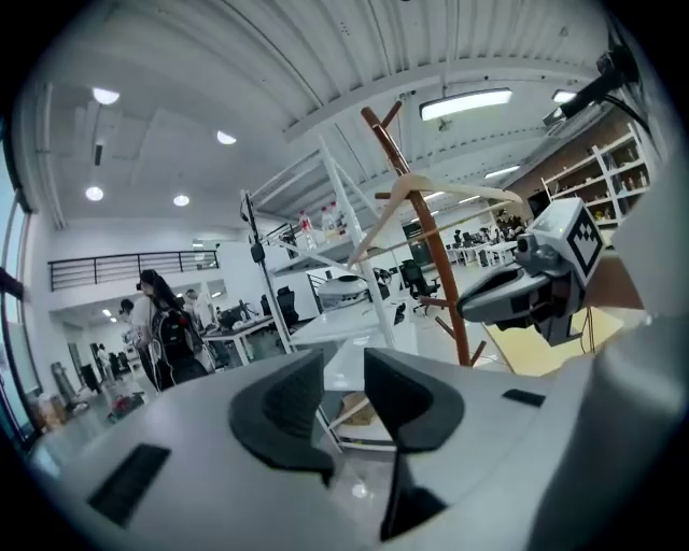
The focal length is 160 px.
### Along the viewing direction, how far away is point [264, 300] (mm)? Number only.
4891

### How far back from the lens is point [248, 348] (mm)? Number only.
2894

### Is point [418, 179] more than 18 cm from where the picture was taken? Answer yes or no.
Yes

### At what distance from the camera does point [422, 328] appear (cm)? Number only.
246.3

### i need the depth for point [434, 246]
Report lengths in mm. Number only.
341

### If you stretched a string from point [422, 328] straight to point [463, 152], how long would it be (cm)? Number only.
350.3

